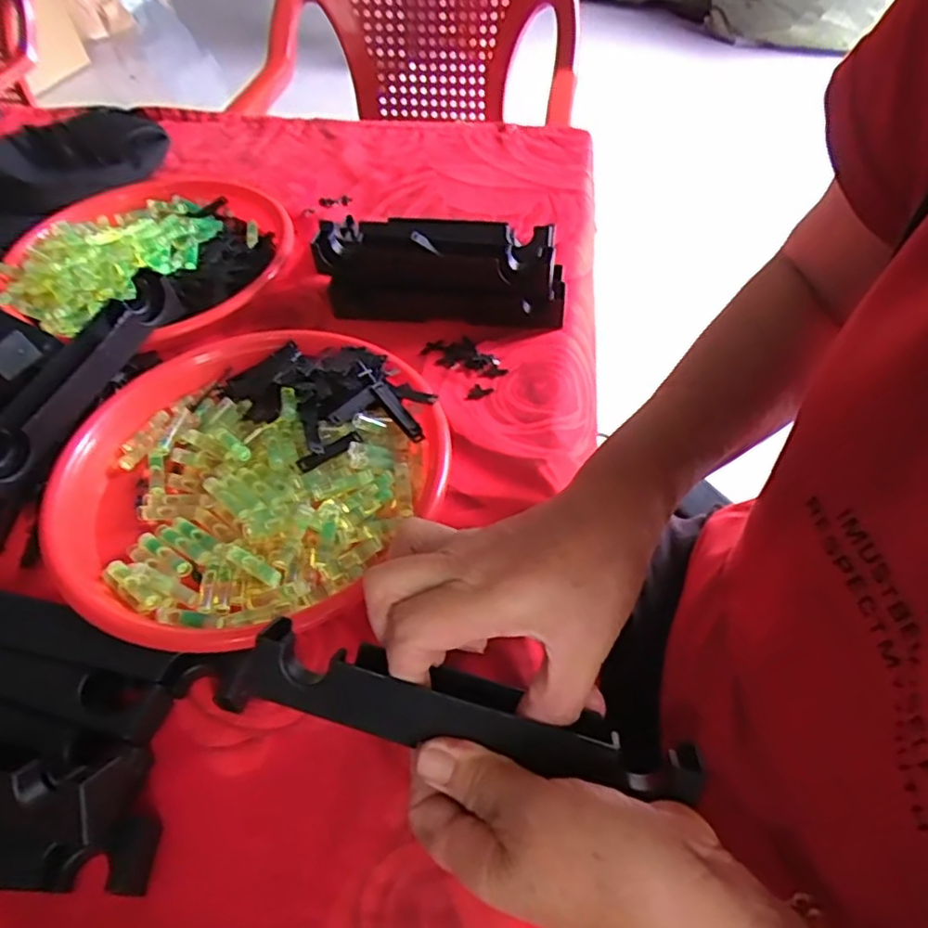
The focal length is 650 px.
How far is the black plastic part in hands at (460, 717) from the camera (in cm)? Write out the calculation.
Endpoints: (236, 660), (700, 760)
Actual span ≈ 20.7 cm
Span in pixels = √((700 − 236)² + (760 − 660)²) = 475 px
Distance from the camera = focal length × actual span ÷ span in pixels = 650 × 20.7 ÷ 475 = 28.3 cm
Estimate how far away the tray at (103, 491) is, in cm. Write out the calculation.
Endpoints: (45, 489), (446, 489)
Actual span ≈ 26.7 cm
Span in pixels = 446 − 45 = 401 px
Distance from the camera = focal length × actual span ÷ span in pixels = 650 × 26.7 ÷ 401 = 43.3 cm
